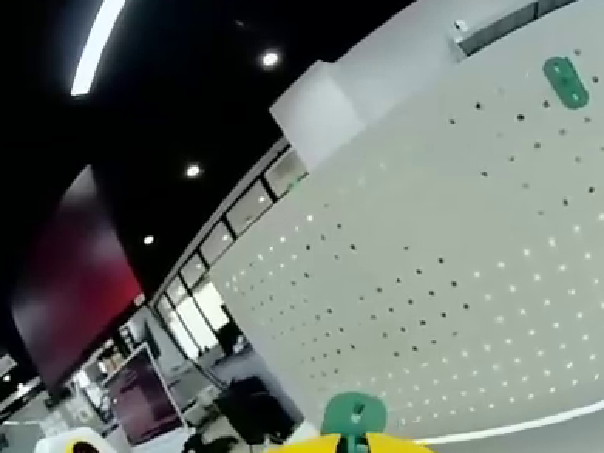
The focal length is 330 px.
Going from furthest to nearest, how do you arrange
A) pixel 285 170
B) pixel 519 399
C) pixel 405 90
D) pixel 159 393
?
1. pixel 285 170
2. pixel 405 90
3. pixel 159 393
4. pixel 519 399

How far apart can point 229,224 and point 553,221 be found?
4876 millimetres

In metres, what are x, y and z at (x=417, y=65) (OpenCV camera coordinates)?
(0.901, -1.401, 2.407)

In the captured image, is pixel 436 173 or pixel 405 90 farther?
pixel 405 90

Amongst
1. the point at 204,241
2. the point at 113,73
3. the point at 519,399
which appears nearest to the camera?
the point at 519,399

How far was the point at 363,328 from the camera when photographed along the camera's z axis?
14.02 inches

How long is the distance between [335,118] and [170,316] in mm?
5201

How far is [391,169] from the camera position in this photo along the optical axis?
28.7 centimetres

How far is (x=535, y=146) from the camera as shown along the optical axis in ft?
0.67

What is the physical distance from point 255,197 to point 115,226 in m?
3.84

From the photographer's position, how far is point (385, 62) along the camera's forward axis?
2565mm

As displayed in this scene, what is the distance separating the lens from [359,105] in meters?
2.67

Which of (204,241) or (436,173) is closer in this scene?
(436,173)

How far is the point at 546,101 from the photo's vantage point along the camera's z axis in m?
0.19

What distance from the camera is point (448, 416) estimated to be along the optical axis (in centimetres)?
31.4

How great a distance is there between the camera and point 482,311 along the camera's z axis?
0.870ft

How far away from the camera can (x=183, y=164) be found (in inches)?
148.11

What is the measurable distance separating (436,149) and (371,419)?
22.4 centimetres

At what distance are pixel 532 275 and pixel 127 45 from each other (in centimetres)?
271.6

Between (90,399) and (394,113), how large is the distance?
214.52 inches

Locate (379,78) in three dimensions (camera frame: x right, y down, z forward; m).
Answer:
(0.624, -1.339, 2.635)

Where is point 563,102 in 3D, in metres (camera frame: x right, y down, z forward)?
(0.193, -0.109, 0.181)

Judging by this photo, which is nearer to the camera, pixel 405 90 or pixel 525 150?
pixel 525 150
